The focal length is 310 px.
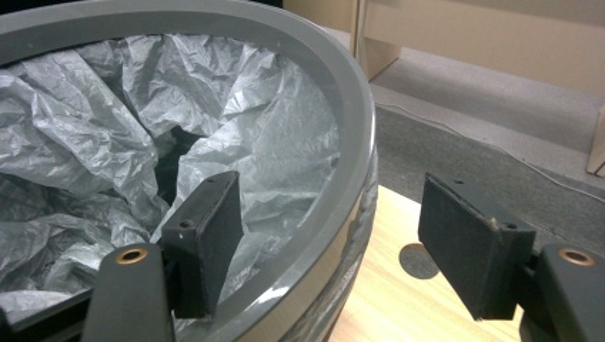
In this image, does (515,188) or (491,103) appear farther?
(491,103)

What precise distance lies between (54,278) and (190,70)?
170mm

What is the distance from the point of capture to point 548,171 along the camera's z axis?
4.367 feet

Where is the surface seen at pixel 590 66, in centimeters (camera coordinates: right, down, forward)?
(105.0, -38.3, 112.6)

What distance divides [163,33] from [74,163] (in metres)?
0.109

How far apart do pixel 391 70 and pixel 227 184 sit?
2.108m

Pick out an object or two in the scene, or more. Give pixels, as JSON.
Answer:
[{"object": "bag", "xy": [236, 91]}]

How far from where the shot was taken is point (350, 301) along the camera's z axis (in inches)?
13.77

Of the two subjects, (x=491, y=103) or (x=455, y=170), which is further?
(x=491, y=103)

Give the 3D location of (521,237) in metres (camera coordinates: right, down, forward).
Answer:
(0.048, 0.014, 0.067)

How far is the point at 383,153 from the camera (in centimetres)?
144.3

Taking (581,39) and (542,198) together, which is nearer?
(581,39)

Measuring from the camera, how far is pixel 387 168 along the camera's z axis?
4.505 feet

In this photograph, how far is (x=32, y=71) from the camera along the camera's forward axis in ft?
0.680

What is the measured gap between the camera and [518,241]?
67 mm

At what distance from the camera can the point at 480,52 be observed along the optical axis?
1320 mm

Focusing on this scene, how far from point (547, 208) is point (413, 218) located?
1110 mm

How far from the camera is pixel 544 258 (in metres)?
0.063
